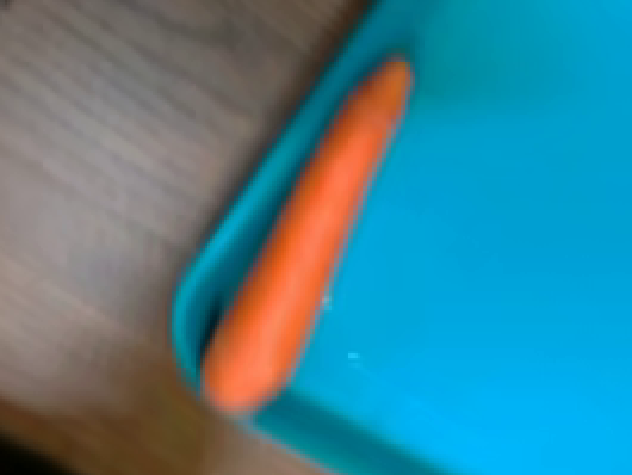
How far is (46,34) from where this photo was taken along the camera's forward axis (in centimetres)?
24.0

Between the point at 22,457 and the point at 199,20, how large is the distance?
0.21m

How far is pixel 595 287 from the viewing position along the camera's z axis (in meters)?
0.28

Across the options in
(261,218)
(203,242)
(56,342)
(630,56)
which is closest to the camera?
(630,56)

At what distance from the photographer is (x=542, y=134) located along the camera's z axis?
9.77 inches

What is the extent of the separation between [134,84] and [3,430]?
0.17m

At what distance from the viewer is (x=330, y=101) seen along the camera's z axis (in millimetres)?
234

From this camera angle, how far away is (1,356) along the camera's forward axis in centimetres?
31.0

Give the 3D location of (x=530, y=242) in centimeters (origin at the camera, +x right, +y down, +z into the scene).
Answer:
(7.6, 0.1, 27.0)

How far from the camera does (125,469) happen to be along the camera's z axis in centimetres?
34.0

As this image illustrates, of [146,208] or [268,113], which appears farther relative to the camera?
[146,208]

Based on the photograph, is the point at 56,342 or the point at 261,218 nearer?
the point at 261,218

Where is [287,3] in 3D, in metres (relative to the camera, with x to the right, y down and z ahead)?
(-0.008, -0.071, 0.231)

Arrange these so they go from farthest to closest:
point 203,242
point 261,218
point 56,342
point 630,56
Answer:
point 56,342 > point 203,242 > point 261,218 > point 630,56

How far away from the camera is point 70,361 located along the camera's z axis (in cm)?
31.0

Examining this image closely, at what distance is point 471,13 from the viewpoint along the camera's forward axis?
22.8 cm

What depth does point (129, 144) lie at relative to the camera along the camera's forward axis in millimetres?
259

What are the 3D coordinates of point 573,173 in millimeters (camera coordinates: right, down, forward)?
(86, -22, 255)

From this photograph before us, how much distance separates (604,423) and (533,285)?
0.08m

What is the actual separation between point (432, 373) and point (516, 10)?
144 mm

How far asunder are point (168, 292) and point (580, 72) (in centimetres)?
16.4

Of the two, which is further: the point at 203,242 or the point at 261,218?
the point at 203,242

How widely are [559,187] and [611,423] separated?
0.376 feet
